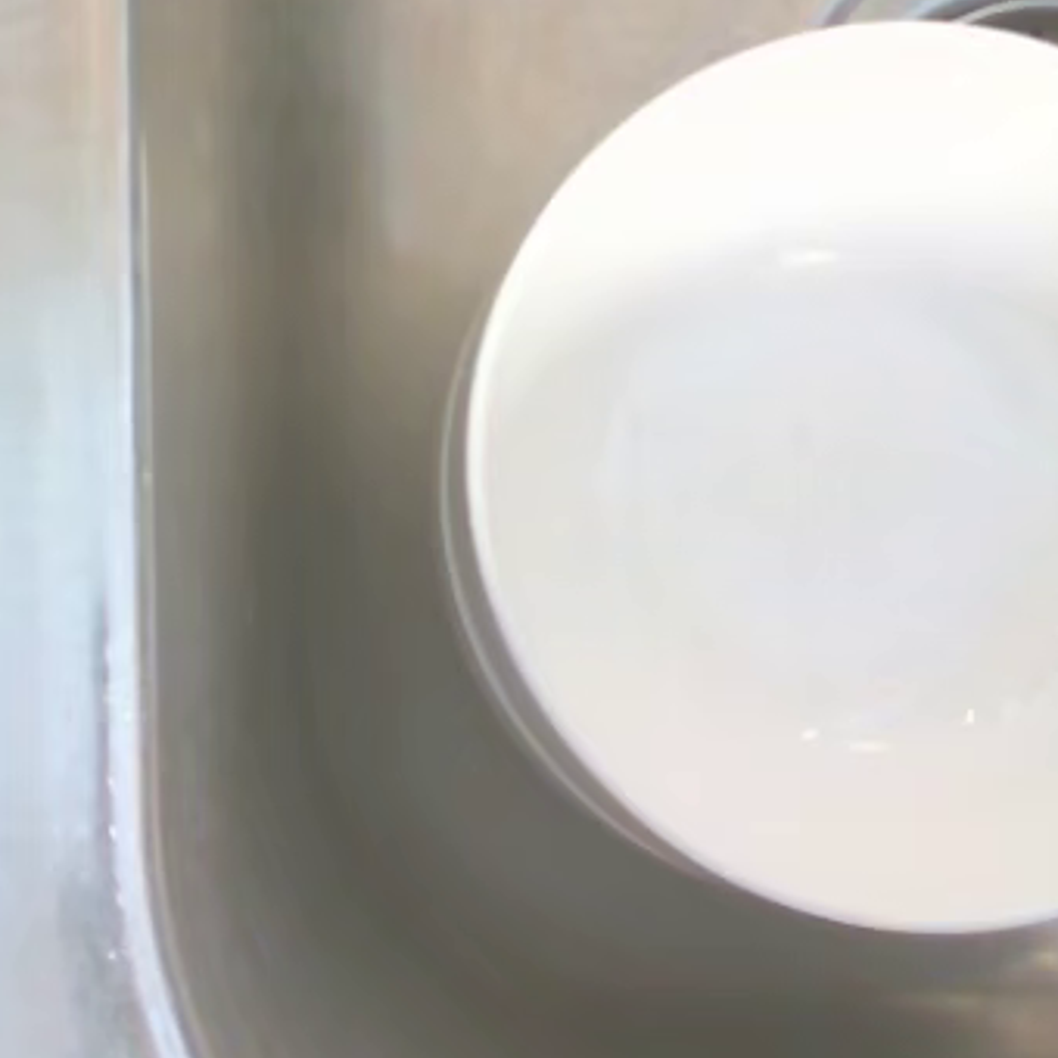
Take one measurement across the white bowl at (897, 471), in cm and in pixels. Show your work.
Physical size ≈ 14.6 cm
Edge pixels: (899, 23), (899, 931)
Size in pixels = 931 − 23 = 908 px
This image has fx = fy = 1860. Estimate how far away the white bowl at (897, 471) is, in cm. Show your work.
Depth = focal length × physical size / size in pixels = 1860 × 14.6 / 908 = 29.9 cm
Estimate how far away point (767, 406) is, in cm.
31.9
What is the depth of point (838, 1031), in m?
0.391
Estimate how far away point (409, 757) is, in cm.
39.8
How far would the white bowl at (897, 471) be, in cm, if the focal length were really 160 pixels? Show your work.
Depth = focal length × physical size / size in pixels = 160 × 14.6 / 908 = 2.6 cm
